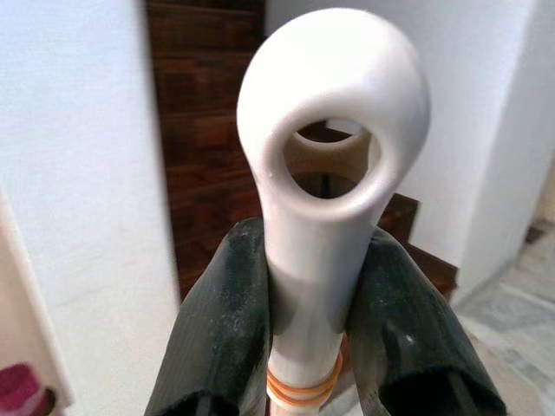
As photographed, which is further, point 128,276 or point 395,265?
point 128,276

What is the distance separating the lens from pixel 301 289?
7.0 centimetres

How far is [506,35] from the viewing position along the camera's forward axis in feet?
2.850

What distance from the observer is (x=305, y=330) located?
7.9 cm

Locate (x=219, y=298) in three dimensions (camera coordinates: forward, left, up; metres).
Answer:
(0.062, 0.011, -0.016)

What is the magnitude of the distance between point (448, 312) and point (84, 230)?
1.332 ft

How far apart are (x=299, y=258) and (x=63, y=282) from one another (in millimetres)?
425

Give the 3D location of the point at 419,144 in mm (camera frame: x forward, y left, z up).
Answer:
(61, -24, 11)

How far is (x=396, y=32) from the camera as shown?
6.3cm

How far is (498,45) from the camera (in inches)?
34.93

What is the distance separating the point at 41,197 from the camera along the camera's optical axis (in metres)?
0.348

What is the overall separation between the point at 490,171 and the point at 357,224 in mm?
1101

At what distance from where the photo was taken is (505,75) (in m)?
0.892

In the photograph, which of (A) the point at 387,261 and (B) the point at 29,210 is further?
(B) the point at 29,210

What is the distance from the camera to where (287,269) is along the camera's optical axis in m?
0.068

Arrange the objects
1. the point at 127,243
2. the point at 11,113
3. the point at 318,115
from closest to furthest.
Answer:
the point at 318,115 < the point at 11,113 < the point at 127,243
